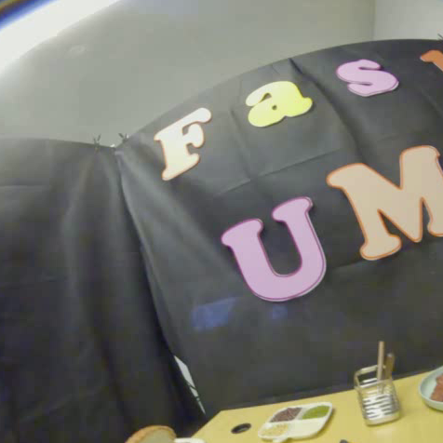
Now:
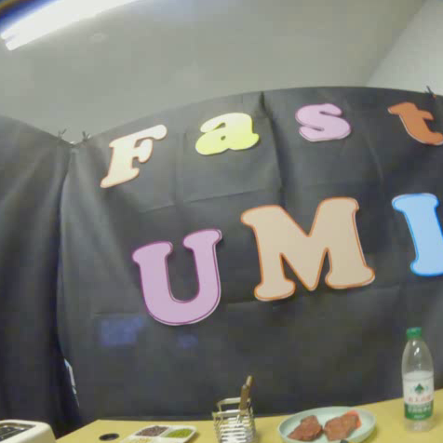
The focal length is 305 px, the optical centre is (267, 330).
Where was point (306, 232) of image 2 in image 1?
[397, 184]
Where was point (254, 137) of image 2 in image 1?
[306, 101]
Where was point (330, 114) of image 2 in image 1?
[370, 68]
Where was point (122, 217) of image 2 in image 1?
[199, 204]
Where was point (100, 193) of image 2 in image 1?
[166, 186]
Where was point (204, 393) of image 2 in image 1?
[329, 365]
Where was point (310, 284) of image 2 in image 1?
[415, 236]
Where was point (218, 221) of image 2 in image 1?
[303, 189]
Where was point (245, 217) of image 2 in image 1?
[331, 179]
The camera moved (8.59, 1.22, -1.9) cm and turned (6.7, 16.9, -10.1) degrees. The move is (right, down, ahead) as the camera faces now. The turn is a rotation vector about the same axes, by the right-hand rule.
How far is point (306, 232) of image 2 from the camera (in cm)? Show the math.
In image 1: (397, 184)
Lens distortion: too large to triangulate
Depth by eye ≈ 88.0 cm
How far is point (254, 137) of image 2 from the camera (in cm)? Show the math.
In image 1: (306, 101)
Lens distortion: too large to triangulate
Depth by eye ≈ 89.7 cm
